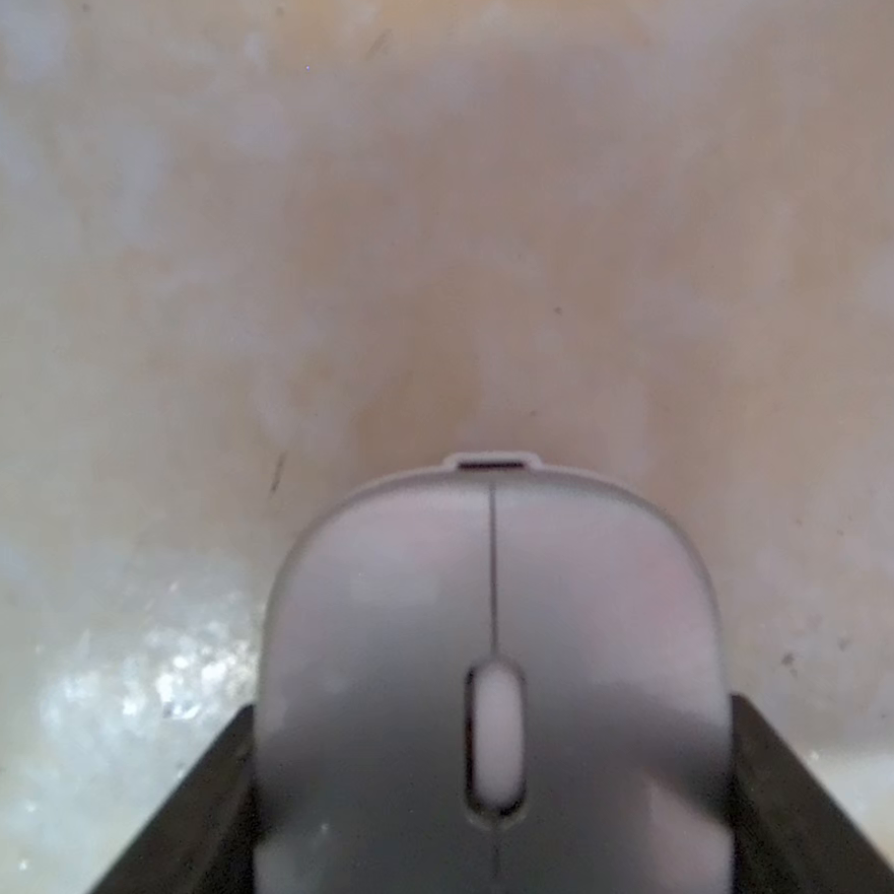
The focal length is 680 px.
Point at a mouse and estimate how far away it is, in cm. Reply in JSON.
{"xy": [496, 691], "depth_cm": 6.9}
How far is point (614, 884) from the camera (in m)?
0.067
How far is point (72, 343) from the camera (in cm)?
8.7
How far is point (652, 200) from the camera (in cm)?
8.8
